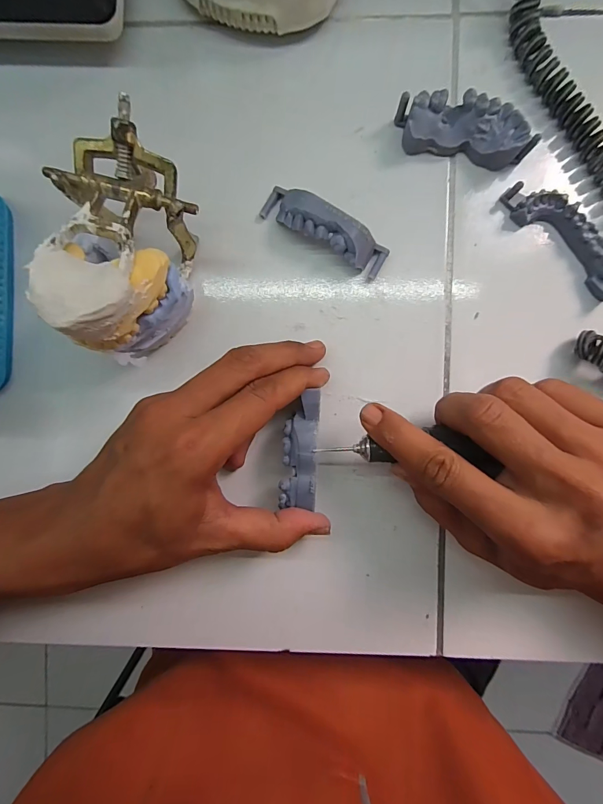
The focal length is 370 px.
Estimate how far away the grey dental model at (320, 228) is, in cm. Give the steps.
Edges: (269, 195), (383, 263)
Actual size ≈ 8.1 cm
Apparent size = √((383 - 269)² + (263 - 195)²) = 133 px
Depth = focal length · actual size / apparent size = 370 · 8.1 / 133 = 22.5 cm
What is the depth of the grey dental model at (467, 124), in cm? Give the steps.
Edges: (396, 112), (539, 140)
Actual size ≈ 8.6 cm
Apparent size = √((539 - 396)² + (140 - 112)²) = 146 px
Depth = focal length · actual size / apparent size = 370 · 8.6 / 146 = 21.8 cm
